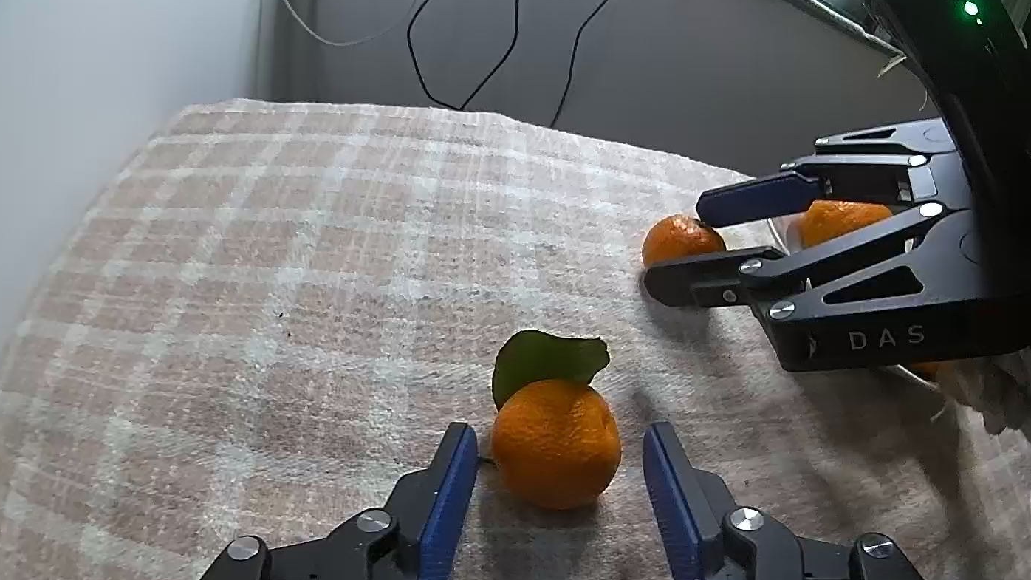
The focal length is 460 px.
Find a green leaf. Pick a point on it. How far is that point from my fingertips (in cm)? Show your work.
Where the fingertips would meet: pixel (559, 434), depth ≈ 13.1 cm
Green leaf: pixel (530, 357), depth ≈ 12.4 cm
Forward = object depth - fingertip depth = 12.4 - 13.1 = -0.7 cm
Right of the fingertips ≈ -0.8 cm
Down from the fingertips ≈ -2.4 cm
Straight-line distance = sqrt(forward^2 + right^2 + down^2) = sqrt((-0.7)^2 + (-0.8)^2 + (-2.4)^2) = 2.6 cm
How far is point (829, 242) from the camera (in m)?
0.117
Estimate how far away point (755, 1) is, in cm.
45.7
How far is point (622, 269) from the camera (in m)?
0.213
